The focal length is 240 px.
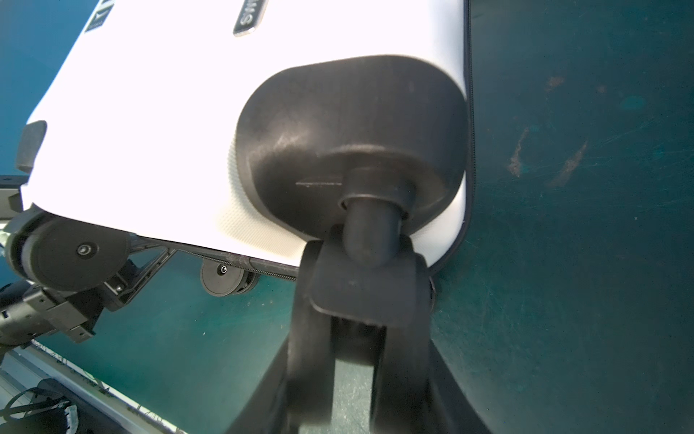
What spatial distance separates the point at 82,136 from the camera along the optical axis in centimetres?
15.4

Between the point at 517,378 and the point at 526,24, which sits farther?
the point at 526,24

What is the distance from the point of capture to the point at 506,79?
29.3cm

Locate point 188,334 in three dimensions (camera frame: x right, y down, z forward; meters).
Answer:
(-0.219, 0.167, 0.335)

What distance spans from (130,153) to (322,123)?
0.13m

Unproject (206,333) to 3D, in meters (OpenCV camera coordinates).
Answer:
(-0.188, 0.161, 0.325)

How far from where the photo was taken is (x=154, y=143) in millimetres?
129

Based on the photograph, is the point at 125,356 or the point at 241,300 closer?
the point at 241,300

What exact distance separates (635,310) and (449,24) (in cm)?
26.6

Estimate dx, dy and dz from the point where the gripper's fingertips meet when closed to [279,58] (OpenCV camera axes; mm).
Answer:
(-30, -113, 16)

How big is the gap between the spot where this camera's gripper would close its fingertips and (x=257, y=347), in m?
0.26

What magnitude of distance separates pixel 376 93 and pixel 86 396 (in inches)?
22.33

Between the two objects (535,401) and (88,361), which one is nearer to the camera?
(535,401)

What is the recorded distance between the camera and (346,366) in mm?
72

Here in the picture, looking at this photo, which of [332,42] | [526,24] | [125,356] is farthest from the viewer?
[125,356]

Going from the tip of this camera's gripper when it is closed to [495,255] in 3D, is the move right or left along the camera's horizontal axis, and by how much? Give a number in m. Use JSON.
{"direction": "right", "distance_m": 0.150}

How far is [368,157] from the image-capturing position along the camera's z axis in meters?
0.06

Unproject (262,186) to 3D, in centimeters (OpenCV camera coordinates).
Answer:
(-2.8, -0.6, 8.2)

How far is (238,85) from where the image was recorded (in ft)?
0.38

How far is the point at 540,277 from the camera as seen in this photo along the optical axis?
0.742 feet

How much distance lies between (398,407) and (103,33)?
0.30 meters

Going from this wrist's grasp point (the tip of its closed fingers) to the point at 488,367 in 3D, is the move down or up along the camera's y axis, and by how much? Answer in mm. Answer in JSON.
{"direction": "down", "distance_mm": 87}

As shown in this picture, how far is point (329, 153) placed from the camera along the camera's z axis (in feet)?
0.22

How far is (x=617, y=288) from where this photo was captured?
207 millimetres

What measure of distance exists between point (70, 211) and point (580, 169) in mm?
412

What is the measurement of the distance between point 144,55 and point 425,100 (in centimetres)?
18.9

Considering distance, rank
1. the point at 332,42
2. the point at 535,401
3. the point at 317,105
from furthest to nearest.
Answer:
the point at 535,401 > the point at 332,42 > the point at 317,105
